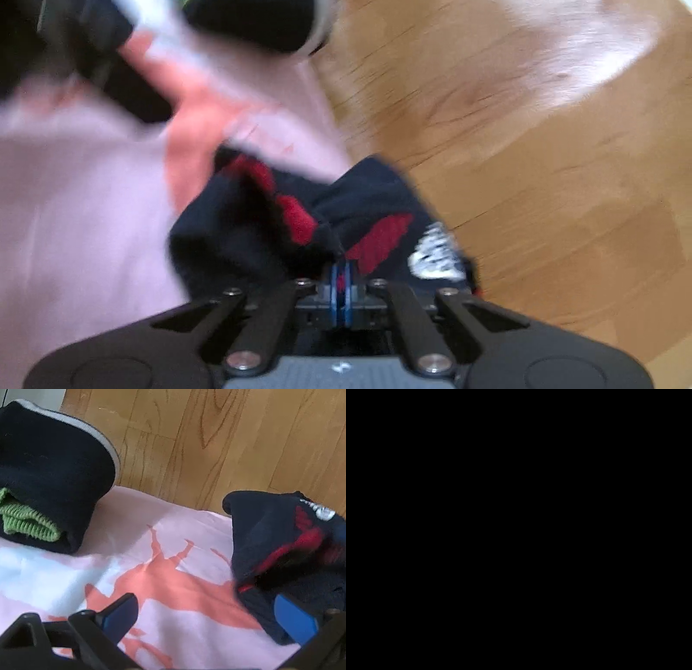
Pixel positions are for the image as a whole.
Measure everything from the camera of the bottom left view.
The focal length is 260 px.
Estimate the distance between the camera and the folded black garment near 27,470. Use inches. Leave out the unit. 9.1
What distance is the point at 162,579 from the camera at, in inches? Leave out the unit. 9.5
I'd like the distance from the camera to the point at 79,562. Use inches. Leave out the unit. 9.0
Which of the point at 99,551 or the pink printed sheet near 27,576 is the shorter distance from the camera? pink printed sheet near 27,576
Is the point at 238,402 more distant from the camera than 5.9 inches? Answer yes or no. Yes
Between the folded black garment near 27,470 and the pink printed sheet near 27,576, what's the distance, in inches? Leave out the unit. 4.2
